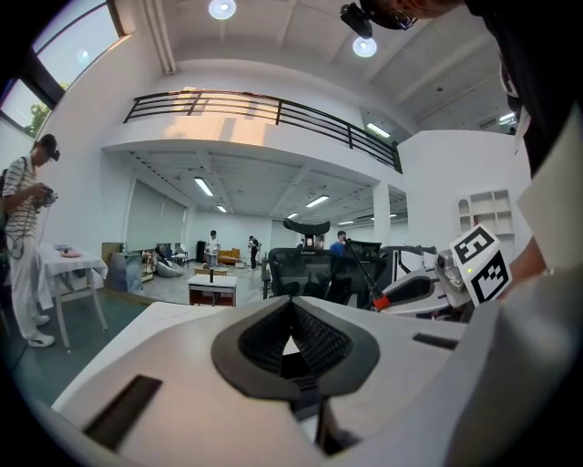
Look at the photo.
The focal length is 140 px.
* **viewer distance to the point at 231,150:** 7.3 ft
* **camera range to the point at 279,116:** 6.7 ft
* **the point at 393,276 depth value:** 5.6 ft
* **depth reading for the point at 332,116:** 7.7 ft
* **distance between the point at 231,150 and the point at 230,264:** 13.5 ft
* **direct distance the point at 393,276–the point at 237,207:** 18.2 ft
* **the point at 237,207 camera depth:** 17.9 ft
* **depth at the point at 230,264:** 16.4 ft
